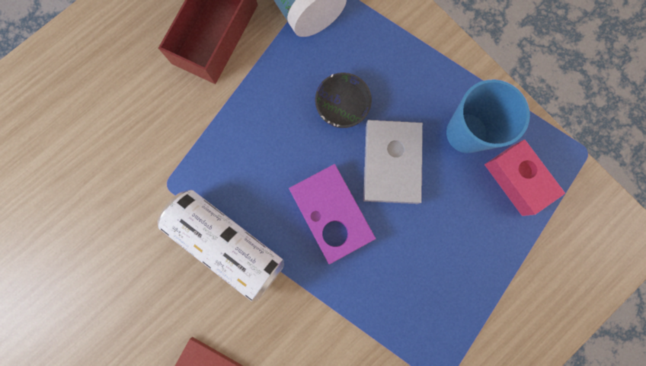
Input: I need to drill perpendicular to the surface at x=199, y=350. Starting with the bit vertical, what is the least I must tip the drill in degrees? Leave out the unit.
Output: 1
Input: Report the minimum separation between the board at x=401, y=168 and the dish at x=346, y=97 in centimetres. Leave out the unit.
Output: 0.4
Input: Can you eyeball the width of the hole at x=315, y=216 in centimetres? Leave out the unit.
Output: 1.2
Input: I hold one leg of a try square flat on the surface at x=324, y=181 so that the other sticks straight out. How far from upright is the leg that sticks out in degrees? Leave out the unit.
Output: 0
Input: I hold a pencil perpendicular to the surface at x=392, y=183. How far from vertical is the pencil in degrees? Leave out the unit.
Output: 0
